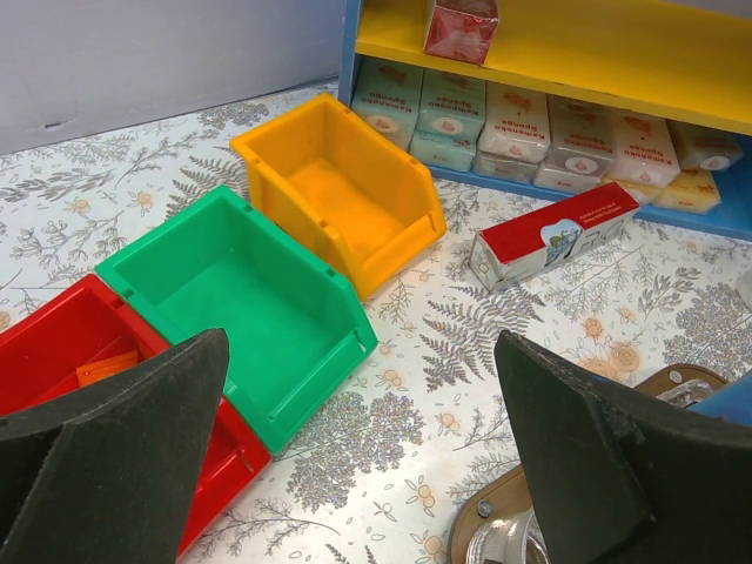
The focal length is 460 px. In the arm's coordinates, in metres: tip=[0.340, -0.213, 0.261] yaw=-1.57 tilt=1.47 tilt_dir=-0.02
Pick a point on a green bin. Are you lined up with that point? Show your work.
Green bin: pixel (248, 295)
Spot straight below the gripper: (318, 484)
Offset right in the image ≈ -0.073 m
Offset up in the image ≈ 0.156 m
Image right, in the arm's axes = (cos(yaw), sin(yaw)) = (cos(-1.57), sin(-1.57)) = (0.001, -1.000)
Image up, in the arm's axes = (-sin(yaw), cos(yaw)) = (1.000, 0.001)
Move = offset right × image right + offset up × image up = -0.073 × (0.001, -1.000) + 0.156 × (1.000, 0.001) = (0.156, 0.073) m
New position = tip + move = (0.340, -0.213) + (0.156, 0.073) = (0.496, -0.140) m
Distance to move = √(0.156² + 0.073²) = 0.172 m
Lined up (within 0.02 m)? 0.172 ≥ 0.02, so no
